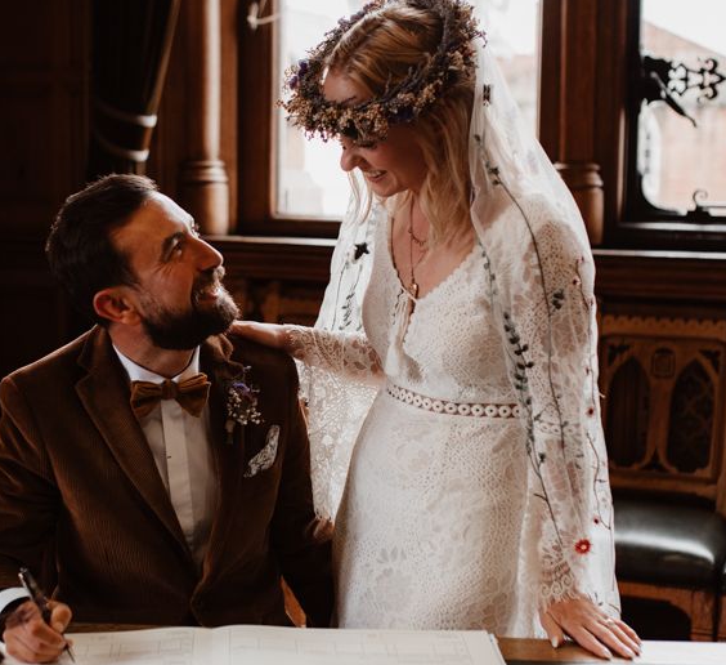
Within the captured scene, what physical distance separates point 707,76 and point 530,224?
2187 mm

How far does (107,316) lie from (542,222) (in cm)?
76

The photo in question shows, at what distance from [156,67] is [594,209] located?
1.56 metres

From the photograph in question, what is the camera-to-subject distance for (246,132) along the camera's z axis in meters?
4.43

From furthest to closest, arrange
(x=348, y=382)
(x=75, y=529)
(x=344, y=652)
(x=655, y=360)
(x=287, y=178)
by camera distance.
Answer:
(x=287, y=178)
(x=655, y=360)
(x=348, y=382)
(x=75, y=529)
(x=344, y=652)

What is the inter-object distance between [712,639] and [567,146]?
1.68 metres

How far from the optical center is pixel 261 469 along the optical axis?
6.96 feet

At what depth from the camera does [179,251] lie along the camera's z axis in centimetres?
205

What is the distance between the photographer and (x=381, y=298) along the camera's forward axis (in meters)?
2.34

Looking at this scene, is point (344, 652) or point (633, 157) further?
point (633, 157)

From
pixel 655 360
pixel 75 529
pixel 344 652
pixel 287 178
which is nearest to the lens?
pixel 344 652

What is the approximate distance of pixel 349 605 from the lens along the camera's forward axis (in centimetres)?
221

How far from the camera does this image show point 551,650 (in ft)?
5.54

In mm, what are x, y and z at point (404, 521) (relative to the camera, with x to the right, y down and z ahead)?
(76, 344, 2154)

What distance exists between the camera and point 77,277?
81.4 inches

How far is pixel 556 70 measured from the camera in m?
3.97

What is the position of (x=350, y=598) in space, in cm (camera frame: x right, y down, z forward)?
(-2, 50, 221)

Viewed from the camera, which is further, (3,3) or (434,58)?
(3,3)

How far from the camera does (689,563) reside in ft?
10.0

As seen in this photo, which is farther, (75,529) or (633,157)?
(633,157)

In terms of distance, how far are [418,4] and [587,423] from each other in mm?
821

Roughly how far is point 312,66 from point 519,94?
2039 mm

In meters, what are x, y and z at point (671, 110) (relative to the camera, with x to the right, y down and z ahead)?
(1.03, -0.74, 3.94)
